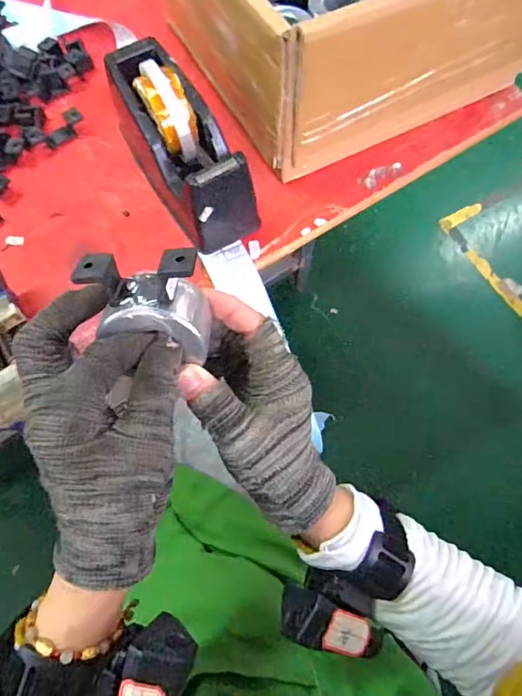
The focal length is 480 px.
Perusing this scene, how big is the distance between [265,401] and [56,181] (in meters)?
0.38

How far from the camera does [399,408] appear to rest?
155.0 centimetres

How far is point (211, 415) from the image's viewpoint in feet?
0.91

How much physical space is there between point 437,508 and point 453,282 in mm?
647

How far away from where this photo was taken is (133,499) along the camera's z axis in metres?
0.24

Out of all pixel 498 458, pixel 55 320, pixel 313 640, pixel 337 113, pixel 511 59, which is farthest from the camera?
pixel 498 458

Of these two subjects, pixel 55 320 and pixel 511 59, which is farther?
pixel 511 59

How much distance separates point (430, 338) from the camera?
4.847 feet

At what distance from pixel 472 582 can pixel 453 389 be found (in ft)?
3.82

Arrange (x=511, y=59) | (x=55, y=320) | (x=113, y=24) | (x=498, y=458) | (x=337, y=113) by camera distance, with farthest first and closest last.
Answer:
(x=498, y=458) > (x=113, y=24) > (x=511, y=59) > (x=337, y=113) > (x=55, y=320)

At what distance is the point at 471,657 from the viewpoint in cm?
33.7

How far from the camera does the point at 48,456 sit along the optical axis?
0.744 feet

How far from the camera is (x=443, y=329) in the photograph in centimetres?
144.1

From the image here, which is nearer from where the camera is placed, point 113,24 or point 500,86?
point 500,86

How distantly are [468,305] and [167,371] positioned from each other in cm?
130.9

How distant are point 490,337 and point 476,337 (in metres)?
0.04

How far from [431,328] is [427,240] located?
267 millimetres

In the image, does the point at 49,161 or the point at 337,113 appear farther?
the point at 49,161

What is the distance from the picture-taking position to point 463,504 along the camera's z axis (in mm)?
1347

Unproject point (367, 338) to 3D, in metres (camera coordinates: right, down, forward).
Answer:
(0.347, -0.036, 1.567)

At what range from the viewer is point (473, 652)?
13.19 inches

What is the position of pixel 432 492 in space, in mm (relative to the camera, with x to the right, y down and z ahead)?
(496, 414, 1437)

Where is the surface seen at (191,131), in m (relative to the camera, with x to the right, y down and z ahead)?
(-0.064, -0.197, 0.421)
